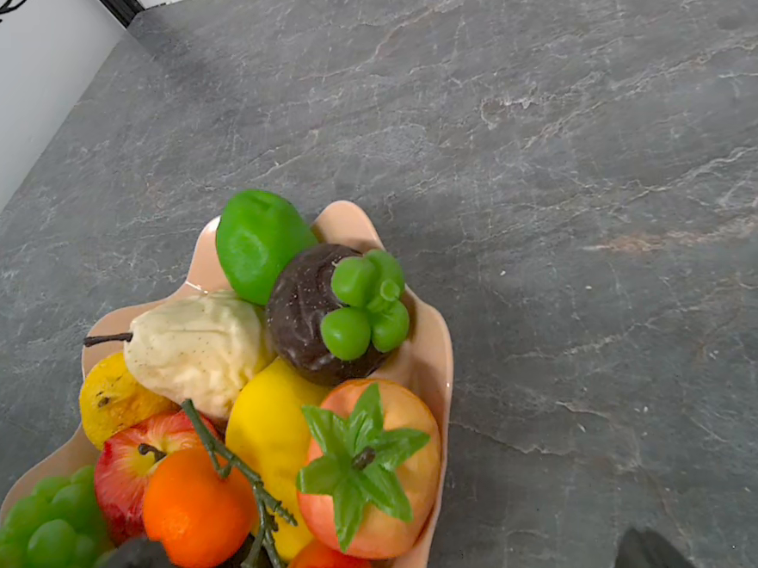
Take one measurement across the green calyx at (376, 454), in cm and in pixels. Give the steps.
Actual size ≈ 4.4 cm
Edges: (299, 490), (424, 432)
Apparent size = √((424 - 299)² + (490 - 432)²) = 138 px
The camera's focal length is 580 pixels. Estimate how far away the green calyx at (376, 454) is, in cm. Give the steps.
Distance = focal length · actual size / apparent size = 580 · 4.4 / 138 = 18.5 cm
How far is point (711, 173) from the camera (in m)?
0.292
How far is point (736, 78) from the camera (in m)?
0.314
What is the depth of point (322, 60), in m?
0.522
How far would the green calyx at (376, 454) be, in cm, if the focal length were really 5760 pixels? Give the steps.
Distance = focal length · actual size / apparent size = 5760 · 4.4 / 138 = 183.7 cm
